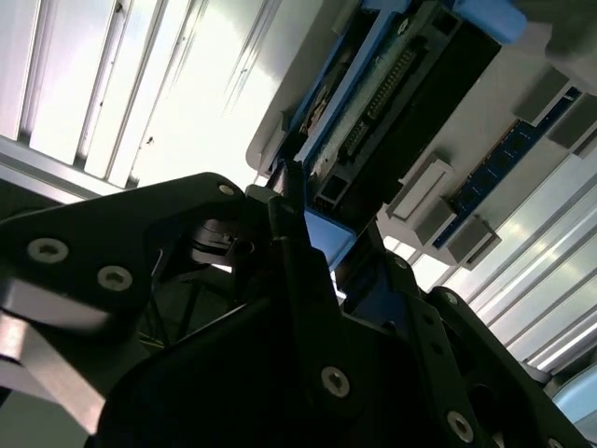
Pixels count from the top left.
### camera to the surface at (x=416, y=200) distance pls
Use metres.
About 0.280 m

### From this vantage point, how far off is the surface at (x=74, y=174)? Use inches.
About 11.1 in

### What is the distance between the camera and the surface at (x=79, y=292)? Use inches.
About 2.4 in

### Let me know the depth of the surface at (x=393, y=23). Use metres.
About 0.117 m

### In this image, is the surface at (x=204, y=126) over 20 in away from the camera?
No

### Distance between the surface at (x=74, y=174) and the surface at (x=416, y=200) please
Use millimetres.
About 263 mm

